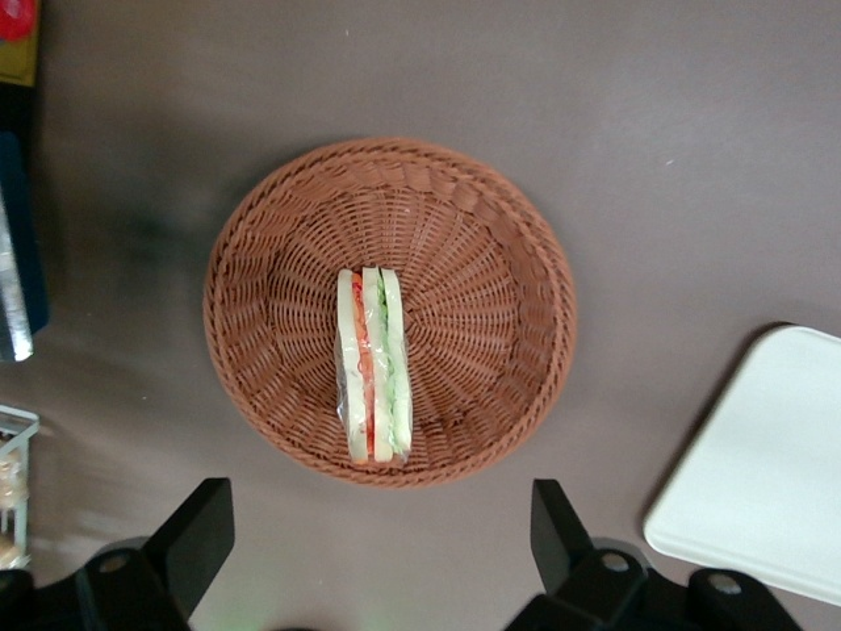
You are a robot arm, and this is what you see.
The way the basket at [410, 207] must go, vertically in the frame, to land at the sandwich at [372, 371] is down.
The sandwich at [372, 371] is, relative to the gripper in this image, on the left.
